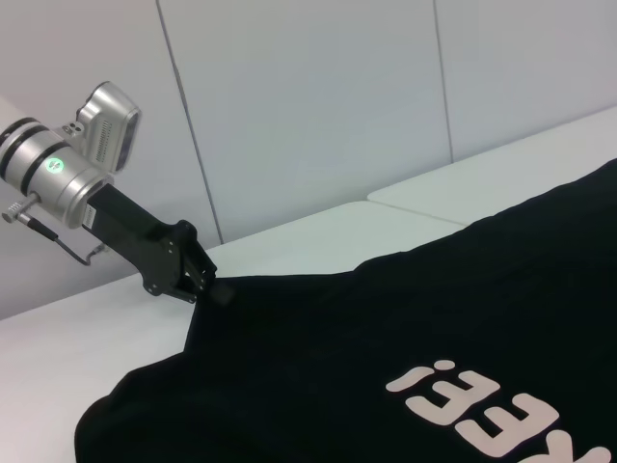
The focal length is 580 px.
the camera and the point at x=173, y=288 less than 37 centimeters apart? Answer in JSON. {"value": false}
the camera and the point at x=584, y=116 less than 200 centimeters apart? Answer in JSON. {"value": true}
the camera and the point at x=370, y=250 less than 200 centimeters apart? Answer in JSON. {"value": true}
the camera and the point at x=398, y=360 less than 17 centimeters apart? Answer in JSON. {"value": false}
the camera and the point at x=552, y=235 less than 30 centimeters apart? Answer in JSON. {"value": false}
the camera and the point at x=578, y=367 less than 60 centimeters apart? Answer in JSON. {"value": true}
